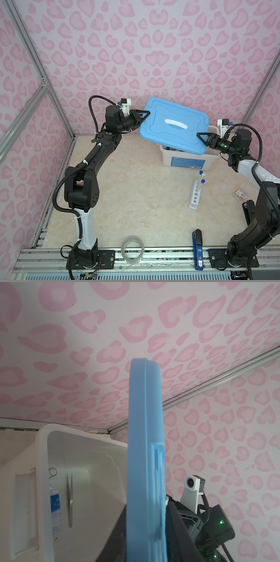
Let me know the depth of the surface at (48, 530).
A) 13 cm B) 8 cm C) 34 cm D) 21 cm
D
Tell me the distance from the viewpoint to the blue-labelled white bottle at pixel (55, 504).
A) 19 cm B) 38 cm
B
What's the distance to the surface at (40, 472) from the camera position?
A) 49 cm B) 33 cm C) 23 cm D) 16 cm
C
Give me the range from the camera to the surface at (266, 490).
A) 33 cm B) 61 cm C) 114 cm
B
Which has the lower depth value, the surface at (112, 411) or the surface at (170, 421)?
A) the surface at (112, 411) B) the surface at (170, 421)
A
